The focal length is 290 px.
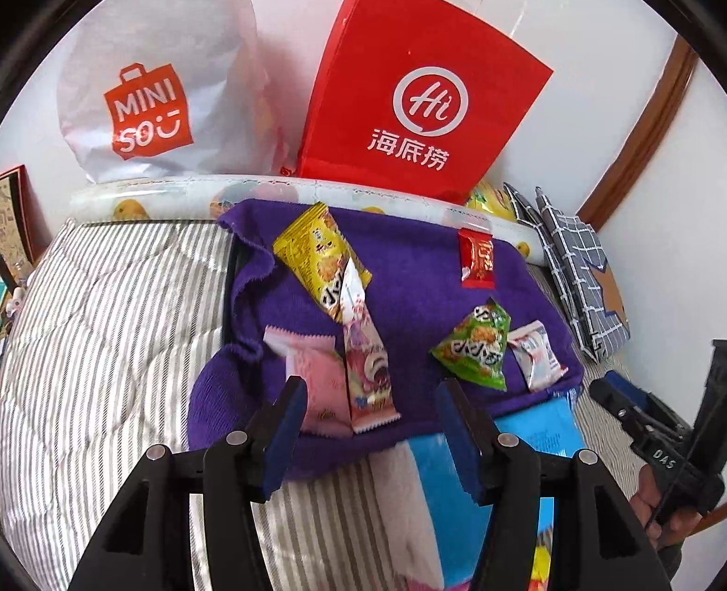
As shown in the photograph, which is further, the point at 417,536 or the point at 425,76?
the point at 425,76

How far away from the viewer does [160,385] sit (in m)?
0.148

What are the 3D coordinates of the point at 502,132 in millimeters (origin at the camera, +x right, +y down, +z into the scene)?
(164, -198, 275)

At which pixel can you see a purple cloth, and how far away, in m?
(413, 282), 0.280 m

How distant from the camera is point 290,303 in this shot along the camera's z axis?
216mm

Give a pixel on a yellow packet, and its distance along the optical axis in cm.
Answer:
(316, 254), 20.6 cm

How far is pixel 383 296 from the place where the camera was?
0.254 metres

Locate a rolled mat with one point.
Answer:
(181, 198)

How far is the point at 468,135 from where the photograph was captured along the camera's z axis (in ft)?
0.920

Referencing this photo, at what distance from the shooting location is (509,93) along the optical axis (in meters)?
0.231

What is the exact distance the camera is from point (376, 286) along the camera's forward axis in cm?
26.0

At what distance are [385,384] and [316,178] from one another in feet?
0.790

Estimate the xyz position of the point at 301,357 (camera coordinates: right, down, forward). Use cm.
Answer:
(-3.6, 3.6, 16.3)

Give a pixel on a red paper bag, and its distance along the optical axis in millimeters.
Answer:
(413,96), 241 millimeters

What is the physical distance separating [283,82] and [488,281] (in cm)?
37.1

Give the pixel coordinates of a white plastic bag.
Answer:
[148, 105]

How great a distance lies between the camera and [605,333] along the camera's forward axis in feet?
1.098

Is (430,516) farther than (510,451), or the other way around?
(430,516)

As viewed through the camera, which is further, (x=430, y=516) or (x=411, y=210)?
(x=411, y=210)

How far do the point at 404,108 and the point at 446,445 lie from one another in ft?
0.984

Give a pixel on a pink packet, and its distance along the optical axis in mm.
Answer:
(316,384), 156 mm

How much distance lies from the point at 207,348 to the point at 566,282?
0.458 metres

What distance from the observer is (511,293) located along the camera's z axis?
0.320 m
